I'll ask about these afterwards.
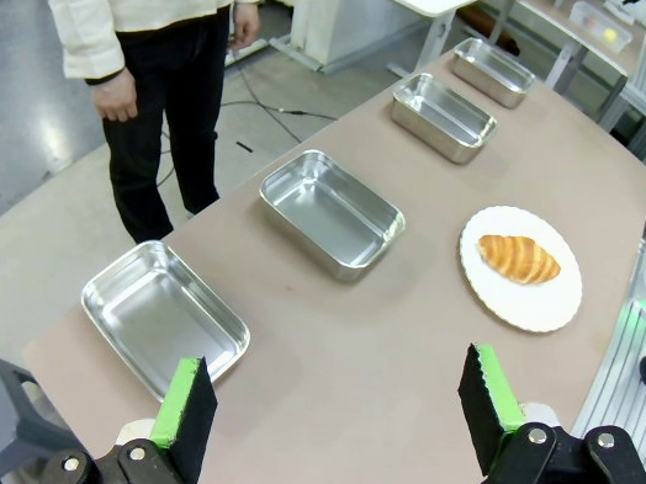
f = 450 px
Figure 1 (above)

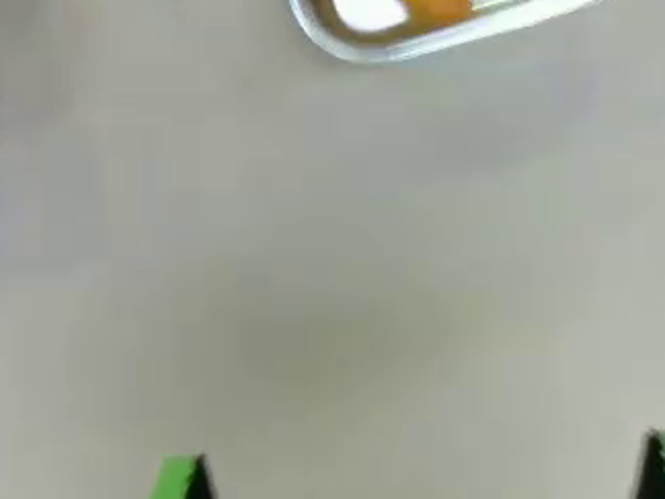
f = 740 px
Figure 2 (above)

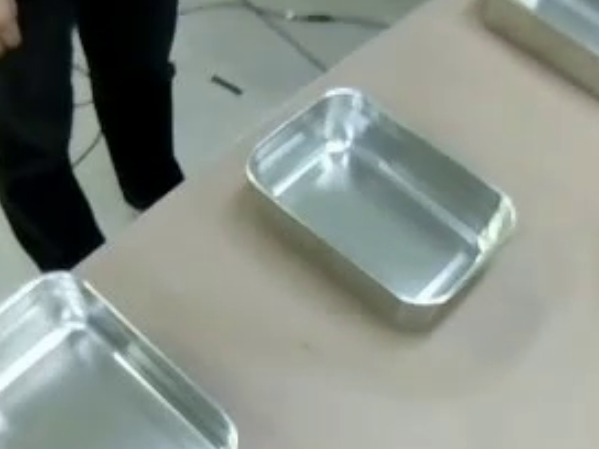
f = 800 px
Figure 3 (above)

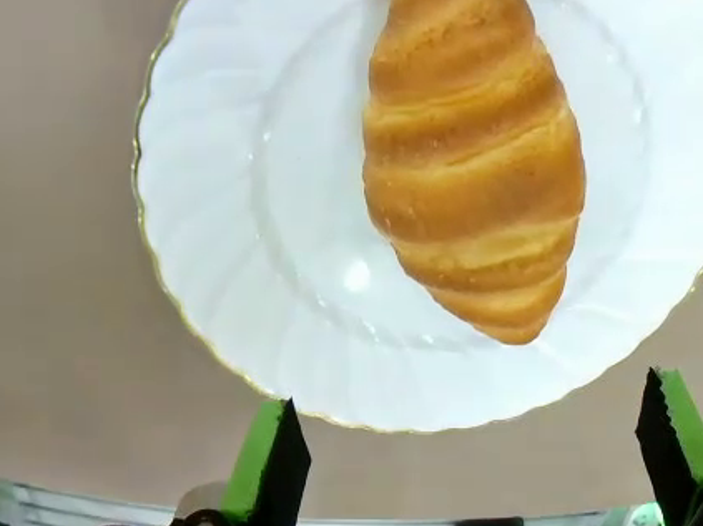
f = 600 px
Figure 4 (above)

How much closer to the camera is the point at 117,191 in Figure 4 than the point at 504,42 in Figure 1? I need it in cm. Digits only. 245.9
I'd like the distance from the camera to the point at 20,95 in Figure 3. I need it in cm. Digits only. 107.5
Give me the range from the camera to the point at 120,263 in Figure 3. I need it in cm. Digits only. 58.8
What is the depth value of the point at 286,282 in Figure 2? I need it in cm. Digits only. 32.1
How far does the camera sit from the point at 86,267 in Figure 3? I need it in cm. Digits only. 58.3
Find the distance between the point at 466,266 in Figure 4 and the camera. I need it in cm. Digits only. 18.0
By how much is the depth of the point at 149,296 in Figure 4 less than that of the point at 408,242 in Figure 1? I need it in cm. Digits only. 42.1
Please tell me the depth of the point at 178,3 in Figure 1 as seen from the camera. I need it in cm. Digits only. 73.8
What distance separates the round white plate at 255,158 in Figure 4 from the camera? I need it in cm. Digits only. 19.3
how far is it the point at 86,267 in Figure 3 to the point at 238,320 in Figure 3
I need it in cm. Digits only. 12.2
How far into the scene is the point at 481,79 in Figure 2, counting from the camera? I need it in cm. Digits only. 30.0
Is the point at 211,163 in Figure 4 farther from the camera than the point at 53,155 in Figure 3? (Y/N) N.
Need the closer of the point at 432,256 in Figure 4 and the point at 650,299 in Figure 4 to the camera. point at 432,256 in Figure 4
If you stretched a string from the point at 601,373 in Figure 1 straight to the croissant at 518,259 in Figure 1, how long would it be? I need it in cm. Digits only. 35.6
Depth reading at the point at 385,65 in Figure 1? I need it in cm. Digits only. 244.7
